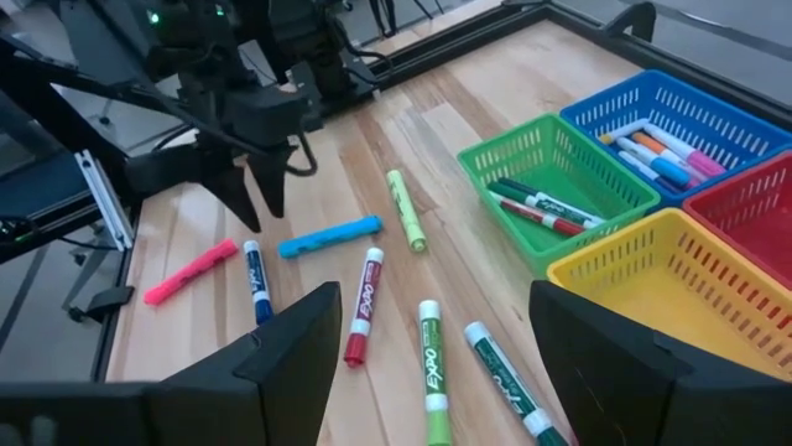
fingertip plane to the red-capped marker @ [373, 265]	266 millimetres
the blue marker @ [348, 231] sideways correction	left 66 millimetres
forward TCP travel left to the red basket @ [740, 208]	209 millimetres
the blue marker @ [348, 231] approach depth from fingertips	318 millimetres
tool-frame move to the thin green-capped marker @ [438, 425]	right 19 millimetres, down 181 millimetres, forward 124 millimetres
the red-capped marker @ [373, 265] sideways correction	left 36 millimetres
the red basket lateral position vs fingertips	right 265 millimetres
